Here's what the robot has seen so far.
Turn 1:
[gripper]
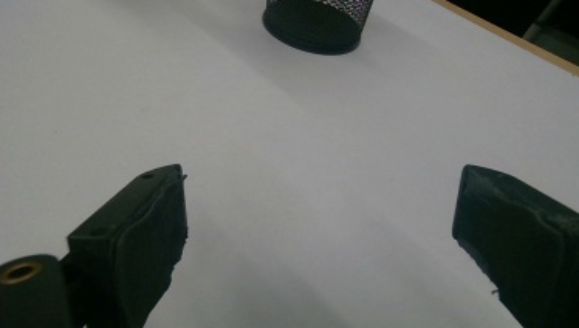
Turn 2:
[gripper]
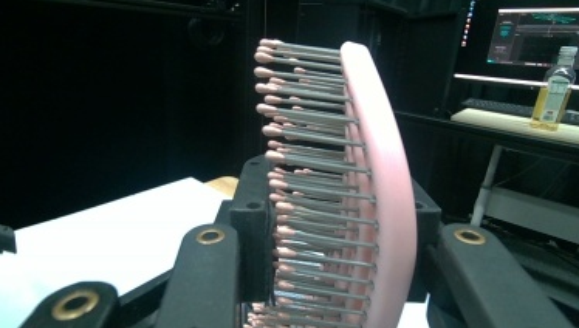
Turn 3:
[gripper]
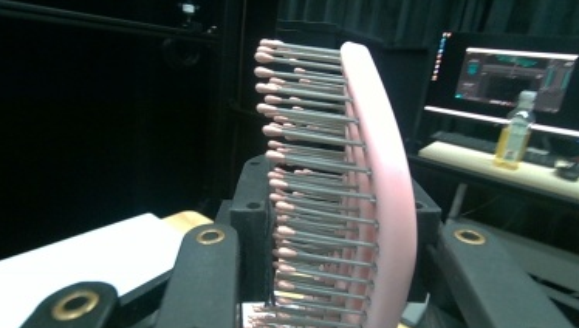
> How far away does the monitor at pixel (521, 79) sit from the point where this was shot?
Looks like 1299 mm.
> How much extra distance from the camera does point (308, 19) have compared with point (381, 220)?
About 2049 mm further away.
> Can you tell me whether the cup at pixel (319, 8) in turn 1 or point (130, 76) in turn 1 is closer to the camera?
It looks like point (130, 76) in turn 1 is nearer.
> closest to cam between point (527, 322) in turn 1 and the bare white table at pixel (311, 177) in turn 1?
Point (527, 322) in turn 1 is closest.
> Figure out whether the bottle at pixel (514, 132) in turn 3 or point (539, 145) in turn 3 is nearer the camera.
The bottle at pixel (514, 132) in turn 3 is the nearer one.
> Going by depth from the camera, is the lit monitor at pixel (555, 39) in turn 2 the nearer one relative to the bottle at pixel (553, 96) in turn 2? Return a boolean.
False
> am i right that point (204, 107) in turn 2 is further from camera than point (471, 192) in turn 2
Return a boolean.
False
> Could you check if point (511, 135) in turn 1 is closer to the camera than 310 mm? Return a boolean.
True
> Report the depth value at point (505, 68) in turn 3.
Its depth is about 1321 mm.
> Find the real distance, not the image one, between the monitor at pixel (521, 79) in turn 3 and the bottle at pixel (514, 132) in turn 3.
Around 385 mm, point to point.
